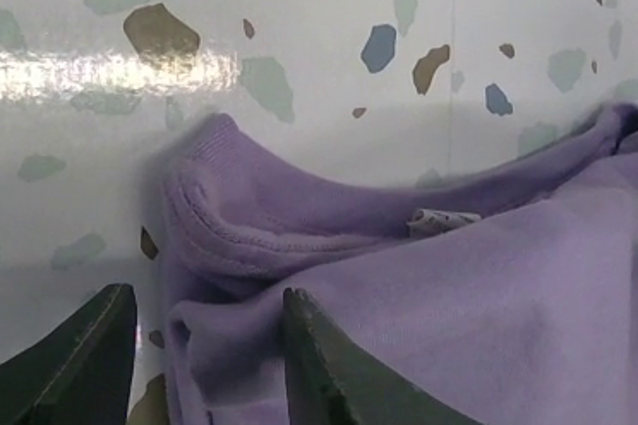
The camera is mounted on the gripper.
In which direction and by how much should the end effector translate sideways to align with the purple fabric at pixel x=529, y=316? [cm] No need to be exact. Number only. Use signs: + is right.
8
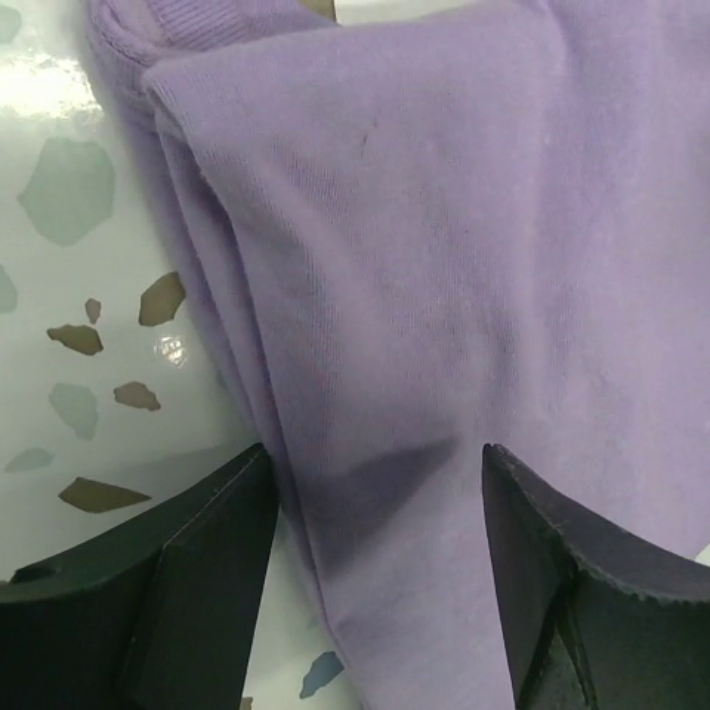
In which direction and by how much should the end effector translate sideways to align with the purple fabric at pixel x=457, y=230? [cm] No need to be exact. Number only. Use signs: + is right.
2
